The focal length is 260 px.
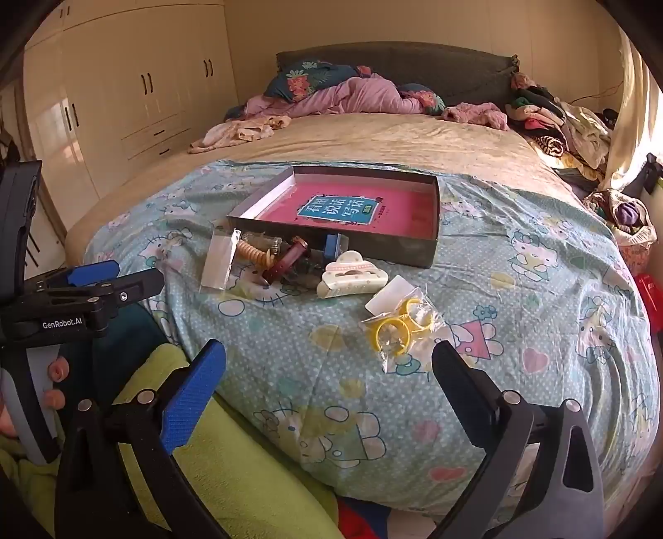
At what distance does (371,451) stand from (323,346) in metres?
0.112

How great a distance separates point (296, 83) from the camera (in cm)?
121.4

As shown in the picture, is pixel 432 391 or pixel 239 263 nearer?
pixel 432 391

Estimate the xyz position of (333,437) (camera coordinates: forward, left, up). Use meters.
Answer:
(0.192, -0.004, -0.147)

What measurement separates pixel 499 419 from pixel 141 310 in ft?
1.315

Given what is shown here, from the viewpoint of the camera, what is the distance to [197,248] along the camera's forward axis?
0.366 meters

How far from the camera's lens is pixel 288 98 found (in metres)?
1.274

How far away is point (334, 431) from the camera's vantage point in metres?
0.193

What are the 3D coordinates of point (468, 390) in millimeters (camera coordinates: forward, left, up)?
(76, -51, -43)

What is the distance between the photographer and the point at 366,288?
0.267 m

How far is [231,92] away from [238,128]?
2.000 metres

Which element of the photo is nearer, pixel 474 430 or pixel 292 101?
pixel 474 430

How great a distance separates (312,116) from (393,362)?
1.581 meters

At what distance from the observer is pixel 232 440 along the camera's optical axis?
0.188 metres

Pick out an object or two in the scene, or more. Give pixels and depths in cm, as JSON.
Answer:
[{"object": "book", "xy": [337, 210], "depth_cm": 40.5}]

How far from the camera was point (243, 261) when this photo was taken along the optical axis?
0.343 meters

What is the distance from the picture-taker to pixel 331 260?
0.928ft

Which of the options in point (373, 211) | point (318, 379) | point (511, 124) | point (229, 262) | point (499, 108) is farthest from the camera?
point (499, 108)
